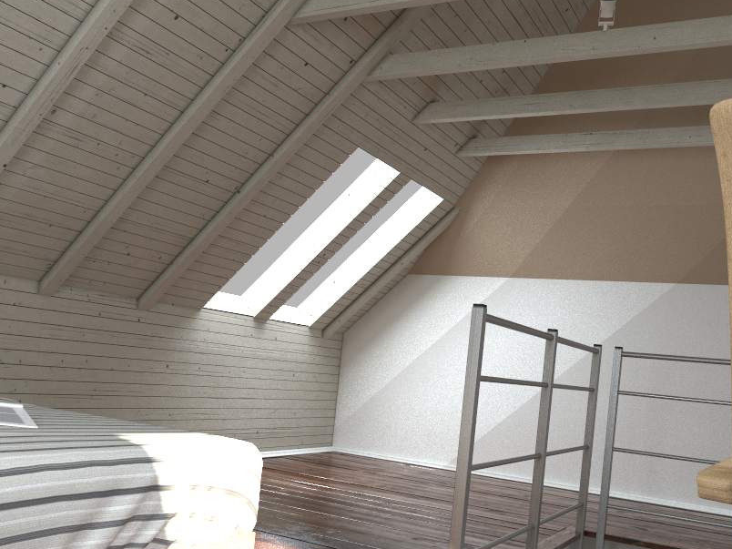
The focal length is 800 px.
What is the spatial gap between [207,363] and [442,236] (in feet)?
5.98

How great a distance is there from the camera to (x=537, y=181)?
191 inches

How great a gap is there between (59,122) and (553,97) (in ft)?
7.15

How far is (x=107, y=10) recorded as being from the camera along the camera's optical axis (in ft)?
8.40

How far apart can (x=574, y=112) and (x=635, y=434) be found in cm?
205

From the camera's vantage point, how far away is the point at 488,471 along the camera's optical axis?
5117 millimetres

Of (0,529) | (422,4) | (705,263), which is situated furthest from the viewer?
(705,263)

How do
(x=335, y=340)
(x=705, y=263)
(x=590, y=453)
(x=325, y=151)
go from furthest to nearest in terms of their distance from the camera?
(x=335, y=340)
(x=705, y=263)
(x=325, y=151)
(x=590, y=453)

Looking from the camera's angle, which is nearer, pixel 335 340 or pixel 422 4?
pixel 422 4

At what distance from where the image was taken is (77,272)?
3.50 metres

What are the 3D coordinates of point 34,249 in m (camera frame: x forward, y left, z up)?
(3.23, 1.35, 0.10)

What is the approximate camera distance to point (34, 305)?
3.37 meters

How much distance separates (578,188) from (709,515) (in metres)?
1.97

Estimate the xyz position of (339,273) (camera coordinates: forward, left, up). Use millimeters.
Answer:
(5286, 178, 3)

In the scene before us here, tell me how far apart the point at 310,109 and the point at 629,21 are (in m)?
1.79

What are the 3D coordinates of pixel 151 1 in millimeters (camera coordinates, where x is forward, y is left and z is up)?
(2683, 700, 884)

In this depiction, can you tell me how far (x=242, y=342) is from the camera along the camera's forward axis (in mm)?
4689

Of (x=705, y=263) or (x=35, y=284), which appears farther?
(x=705, y=263)

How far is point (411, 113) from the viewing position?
408 cm

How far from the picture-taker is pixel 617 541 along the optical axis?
3.42m

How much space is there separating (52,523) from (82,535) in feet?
0.25

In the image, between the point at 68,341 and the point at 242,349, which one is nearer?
the point at 68,341

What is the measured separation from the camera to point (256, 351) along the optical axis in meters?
4.81
